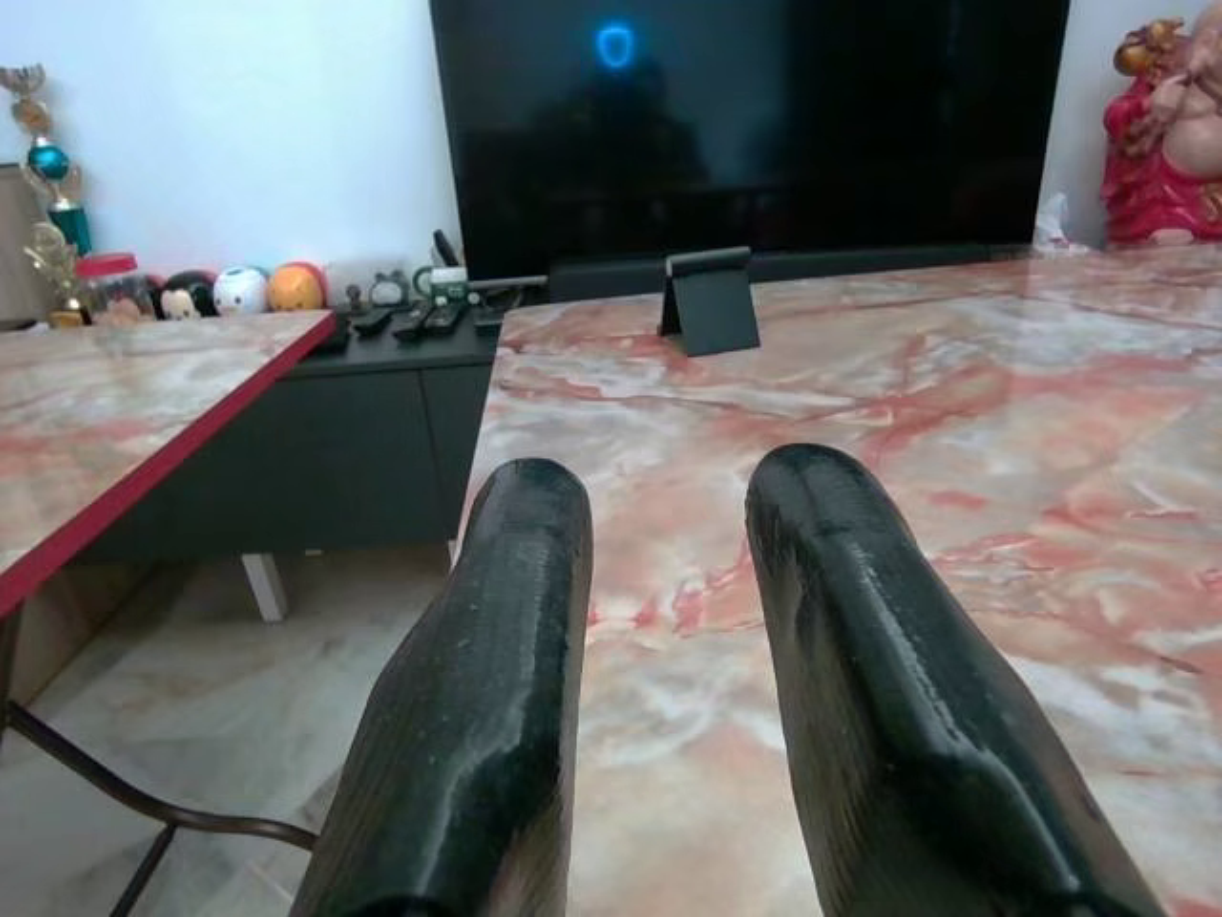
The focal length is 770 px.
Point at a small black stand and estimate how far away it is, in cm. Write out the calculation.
Pixel: (707, 310)
Opposite edges: (700, 254), (711, 354)
Apparent size = sqrt((711 - 700)^2 + (354 - 254)^2) = 101 px
Physical size ≈ 8.4 cm
Depth = focal length * physical size / apparent size = 770 * 8.4 / 101 = 64.0 cm
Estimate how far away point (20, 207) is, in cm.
143.0
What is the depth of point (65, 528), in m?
0.44
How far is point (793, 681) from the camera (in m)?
0.08
